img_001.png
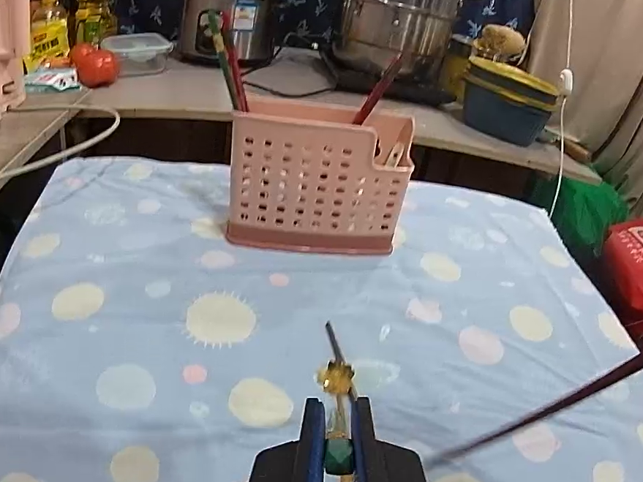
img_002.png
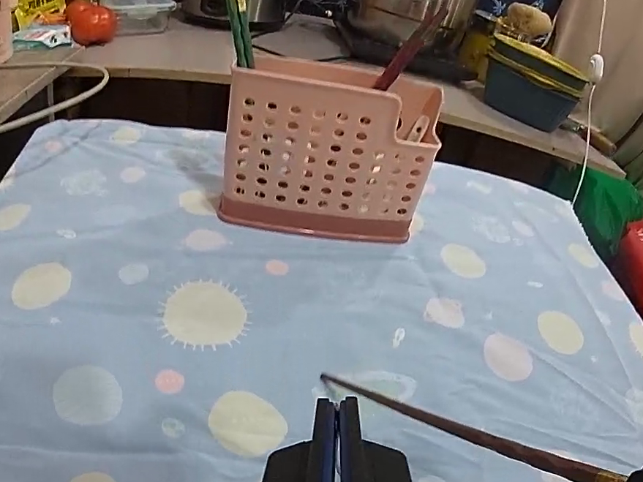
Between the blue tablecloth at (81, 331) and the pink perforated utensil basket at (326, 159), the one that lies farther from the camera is the pink perforated utensil basket.
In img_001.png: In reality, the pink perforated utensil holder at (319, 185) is 183 millimetres wide.
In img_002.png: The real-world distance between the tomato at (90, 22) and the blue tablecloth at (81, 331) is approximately 666 millimetres.
